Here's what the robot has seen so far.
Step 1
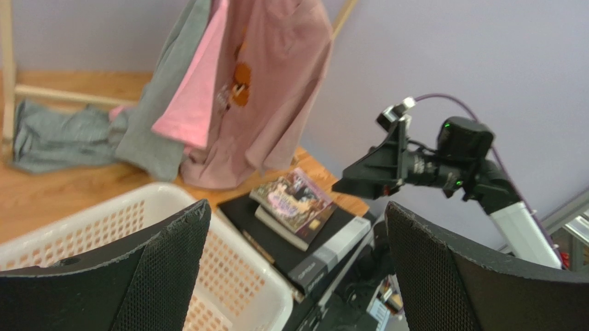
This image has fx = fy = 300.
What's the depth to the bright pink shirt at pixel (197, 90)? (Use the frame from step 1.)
The depth is 44.0 cm.

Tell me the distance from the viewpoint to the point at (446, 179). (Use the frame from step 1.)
I'd estimate 47.6 cm.

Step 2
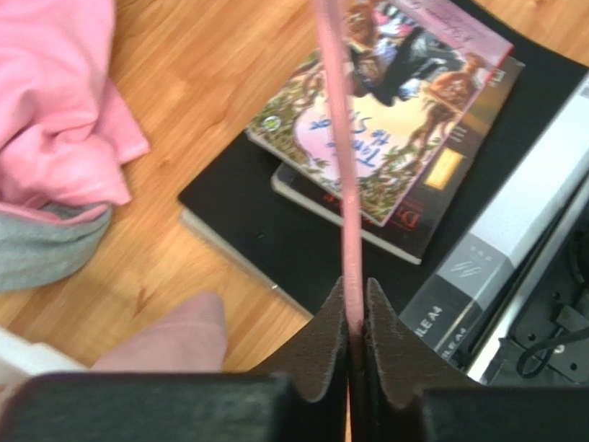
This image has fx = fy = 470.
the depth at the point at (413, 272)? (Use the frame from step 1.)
The point at (413, 272) sits about 11.0 cm away.

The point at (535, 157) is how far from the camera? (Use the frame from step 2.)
35.6 cm.

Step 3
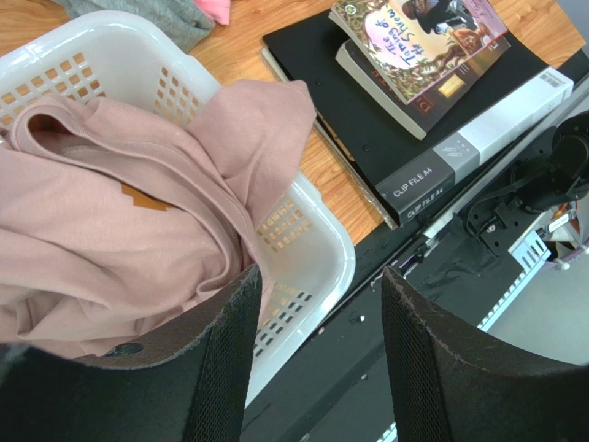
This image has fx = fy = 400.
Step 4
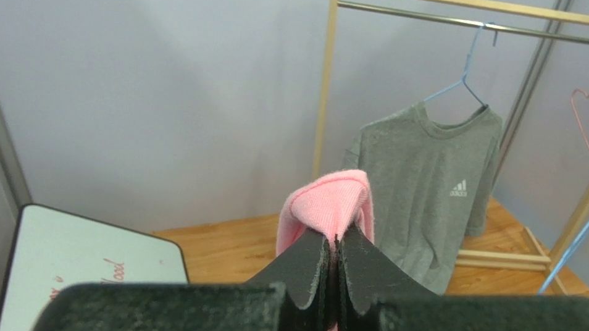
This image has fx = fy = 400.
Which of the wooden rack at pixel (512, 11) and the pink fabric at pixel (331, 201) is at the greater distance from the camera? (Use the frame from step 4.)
The wooden rack sits farther back.

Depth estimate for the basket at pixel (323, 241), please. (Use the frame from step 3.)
30.2 cm or so.

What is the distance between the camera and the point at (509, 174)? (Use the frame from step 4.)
I'd say 114.7 cm.

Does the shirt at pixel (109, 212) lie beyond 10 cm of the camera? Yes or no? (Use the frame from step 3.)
yes

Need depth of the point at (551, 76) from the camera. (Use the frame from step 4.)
Depth: 95.8 cm.

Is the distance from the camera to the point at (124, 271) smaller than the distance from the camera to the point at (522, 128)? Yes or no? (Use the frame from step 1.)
yes

